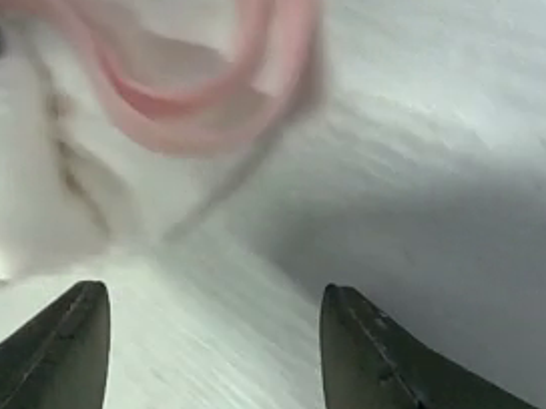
Prompt: Give the depth of the spot at (225, 41) relative to the camera. I need it in centimeters. Roughly is fine.
Response: 16

Prompt: Distance between the spot at (492, 47) and the spot at (225, 41) please
I need it in centimeters. Roughly is fine.
Response: 6

Prompt: Figure out whether the spot at (77, 109) or the spot at (211, 69) is nearer the camera.
Response: spot at (211, 69)

Prompt: Estimate the camera's range to the spot at (159, 311). I need it in centimeters. Roughly is fine.
Response: 19

Prompt: Let me know the depth of the spot at (492, 47). I need it in centimeters. Roughly is fine.
Response: 12

Prompt: Quick check: how far is the spot at (115, 45) from the spot at (159, 311) in centimeters? Roughly is fine.
Response: 6

Prompt: Give me the range from the camera to the spot at (115, 45). I need it in centimeters. Roughly is fine.
Response: 18

